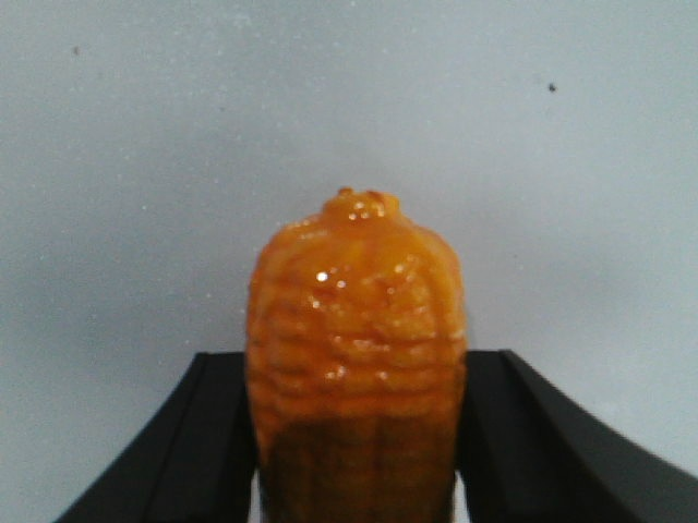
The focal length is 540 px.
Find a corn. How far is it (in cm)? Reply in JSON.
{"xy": [357, 343], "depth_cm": 8.8}
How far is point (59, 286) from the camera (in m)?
0.135
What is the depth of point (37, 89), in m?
0.129
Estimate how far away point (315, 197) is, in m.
0.131
